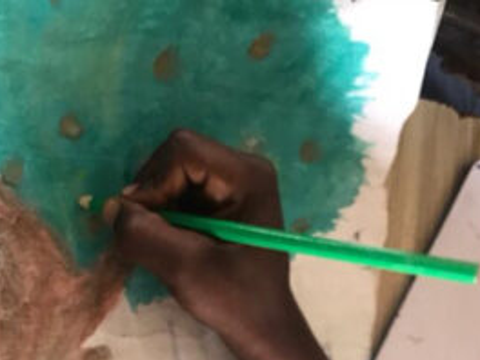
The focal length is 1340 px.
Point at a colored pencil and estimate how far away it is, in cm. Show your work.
Pixel: (315, 246)
Edges: (79, 202), (475, 275)
Apparent size = √((475 − 79)² + (275 − 202)²) = 403 px
Real size ≈ 17.8 cm
Distance = focal length × real size / apparent size = 1340 × 17.8 / 403 = 59.2 cm
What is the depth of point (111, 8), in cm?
66.8
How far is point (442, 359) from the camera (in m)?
0.741
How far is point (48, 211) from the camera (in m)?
0.667
